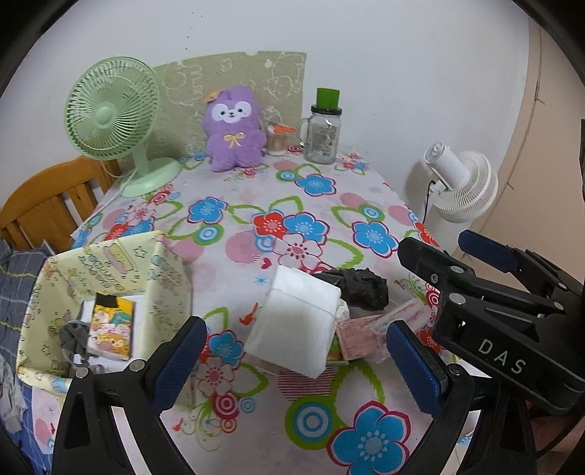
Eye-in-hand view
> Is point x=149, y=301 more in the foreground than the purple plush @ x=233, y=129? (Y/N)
Y
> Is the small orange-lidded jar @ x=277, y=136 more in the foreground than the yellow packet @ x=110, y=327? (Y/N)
N
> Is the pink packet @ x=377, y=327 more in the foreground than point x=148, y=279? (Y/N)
N
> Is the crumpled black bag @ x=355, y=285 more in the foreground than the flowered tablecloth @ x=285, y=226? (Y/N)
Y
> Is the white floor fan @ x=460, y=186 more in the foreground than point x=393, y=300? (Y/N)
N
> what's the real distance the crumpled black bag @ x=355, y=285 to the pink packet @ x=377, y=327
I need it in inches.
2.0
